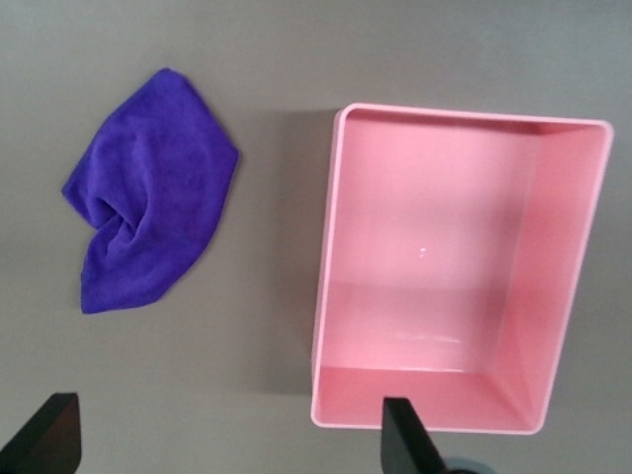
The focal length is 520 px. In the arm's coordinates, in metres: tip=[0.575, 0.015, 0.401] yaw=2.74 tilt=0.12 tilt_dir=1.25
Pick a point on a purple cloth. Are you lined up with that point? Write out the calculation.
Purple cloth: at (150, 181)
Where the gripper would land: (252, 189)
Offset right in the picture ≈ -0.104 m
Offset up in the picture ≈ 0.013 m
Picture right, in the arm's axes = (cos(yaw), sin(yaw)) = (cos(2.74), sin(2.74)) = (-0.920, 0.391)
Picture up, in the arm's axes = (-sin(yaw), cos(yaw)) = (-0.391, -0.920)
Move = offset right * picture right + offset up * picture up = -0.104 * (-0.920, 0.391) + 0.013 * (-0.391, -0.920) = (0.091, -0.053) m
New position = tip + move = (0.575, 0.015) + (0.091, -0.053) = (0.666, -0.038) m
Length of the move = sqrt(0.091^2 + (-0.053)^2) = 0.105 m
Lined up (within 0.02 m)? 0.105 >= 0.02, so no
